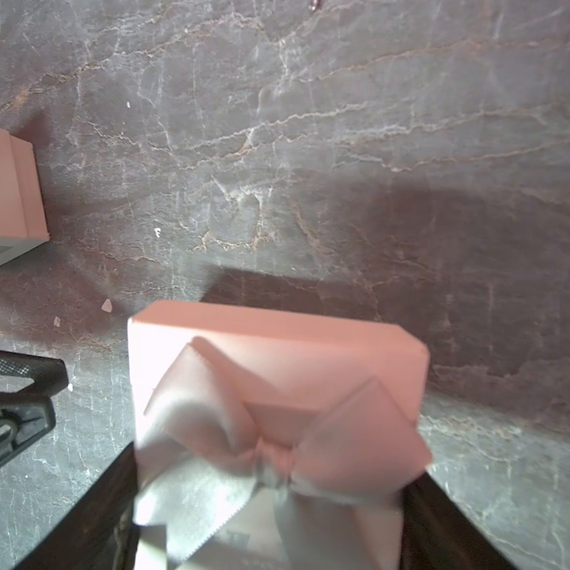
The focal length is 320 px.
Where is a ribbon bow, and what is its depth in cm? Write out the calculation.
Pixel: (361, 452)
Edges: (147, 443), (382, 497)
Size in the image = √((382 − 147)² + (497 − 443)²) = 241 px
Physical size ≈ 5.7 cm
Distance from the camera = focal length × physical size / size in the image = 320 × 5.7 / 241 = 7.6 cm
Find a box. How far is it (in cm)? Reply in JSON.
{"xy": [0, 188], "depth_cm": 20.5}
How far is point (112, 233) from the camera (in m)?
0.209
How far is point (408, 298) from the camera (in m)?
0.144
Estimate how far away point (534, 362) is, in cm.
12.7
